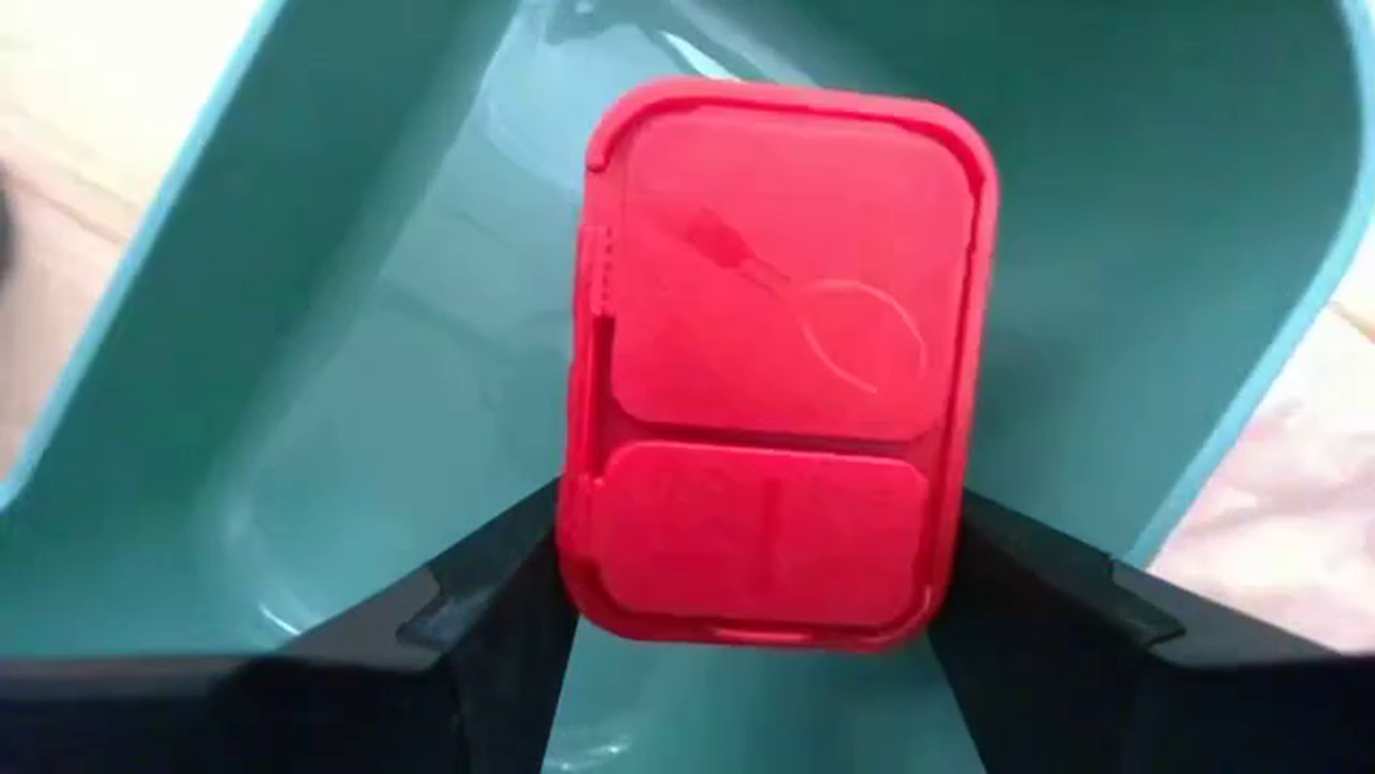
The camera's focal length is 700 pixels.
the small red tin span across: 4.6cm
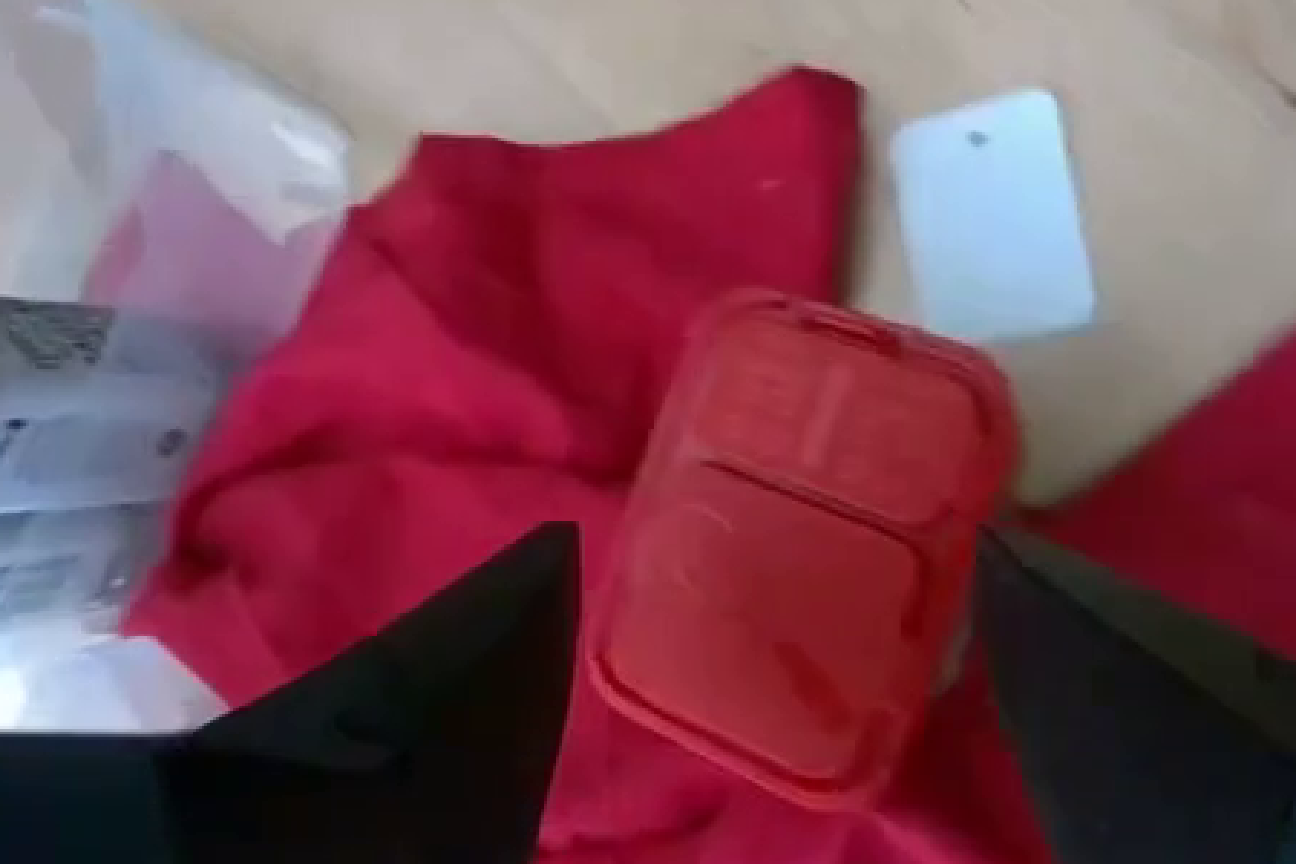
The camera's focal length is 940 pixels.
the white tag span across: 3.6cm
